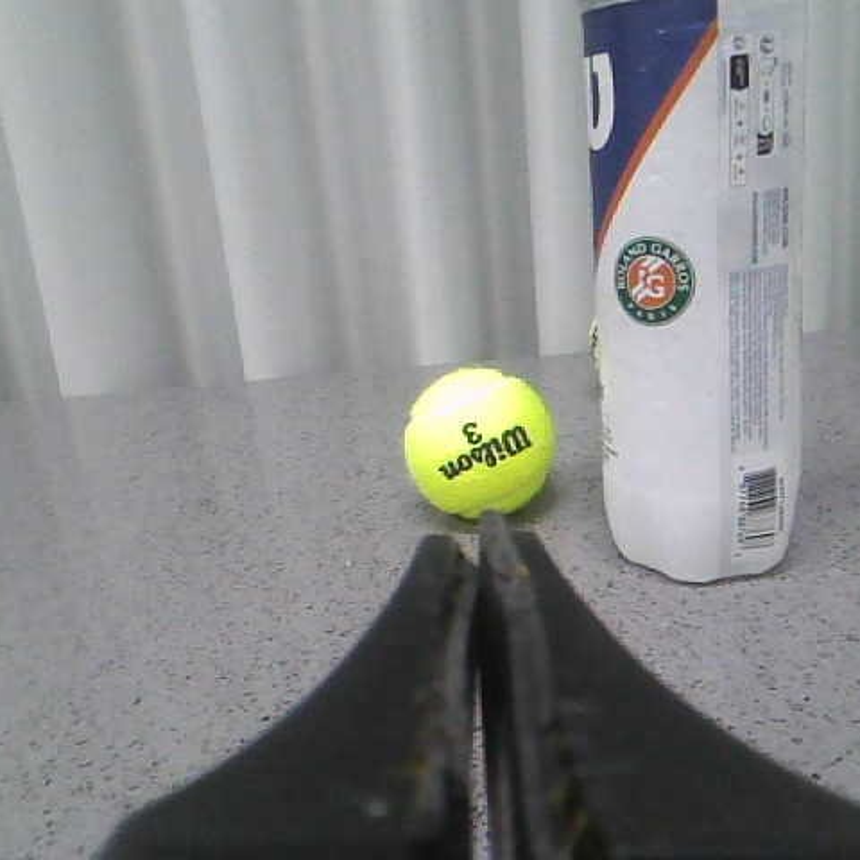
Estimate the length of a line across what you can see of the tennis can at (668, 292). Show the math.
True size ≈ 6.8 cm
Opposite edges: (595, 292), (799, 292)
Size in the image = 799 - 595 = 204 px
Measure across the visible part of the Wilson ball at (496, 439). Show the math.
True size ≈ 6.7 cm
Opposite edges: (403, 451), (554, 432)
Size in the image = √((554 - 403)² + (451 - 432)²) = 152 px
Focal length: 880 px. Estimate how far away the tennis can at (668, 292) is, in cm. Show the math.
Depth = focal length · true size / size in the image = 880 · 6.8 / 204 = 29.3 cm
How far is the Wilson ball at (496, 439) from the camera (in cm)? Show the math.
Depth = focal length · true size / size in the image = 880 · 6.7 / 152 = 38.8 cm
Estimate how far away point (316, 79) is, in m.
0.63
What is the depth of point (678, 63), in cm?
26.9
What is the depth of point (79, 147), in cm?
63.4
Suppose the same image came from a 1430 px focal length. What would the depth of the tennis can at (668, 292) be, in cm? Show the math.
Depth = focal length · true size / size in the image = 1430 · 6.8 / 204 = 47.7 cm
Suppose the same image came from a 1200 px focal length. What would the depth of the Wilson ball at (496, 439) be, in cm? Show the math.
Depth = focal length · true size / size in the image = 1200 · 6.7 / 152 = 52.9 cm
